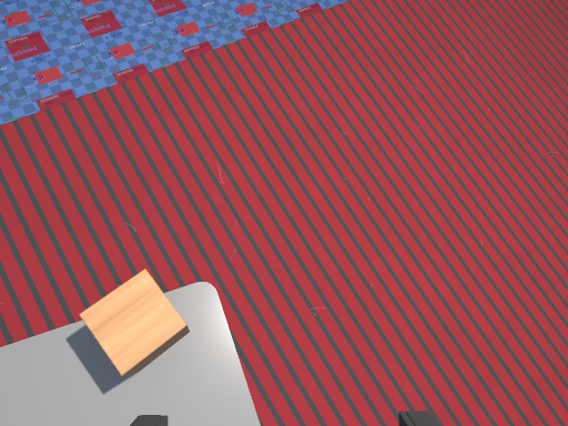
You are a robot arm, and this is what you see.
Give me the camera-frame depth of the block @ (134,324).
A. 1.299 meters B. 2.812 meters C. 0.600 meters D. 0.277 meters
D

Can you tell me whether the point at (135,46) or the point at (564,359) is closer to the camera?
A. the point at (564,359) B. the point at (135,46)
A

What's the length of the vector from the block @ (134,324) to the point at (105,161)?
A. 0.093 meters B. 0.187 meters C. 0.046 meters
B

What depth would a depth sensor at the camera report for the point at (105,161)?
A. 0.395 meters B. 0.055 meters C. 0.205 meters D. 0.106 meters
A

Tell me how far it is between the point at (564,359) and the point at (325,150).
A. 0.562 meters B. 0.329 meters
B

